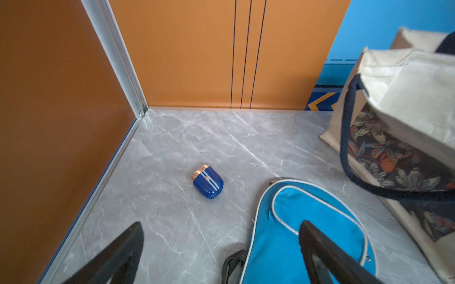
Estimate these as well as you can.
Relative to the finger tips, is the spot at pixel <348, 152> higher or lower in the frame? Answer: higher
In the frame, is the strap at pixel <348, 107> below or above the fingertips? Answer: above
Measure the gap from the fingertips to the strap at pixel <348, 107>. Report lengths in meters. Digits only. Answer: 0.321
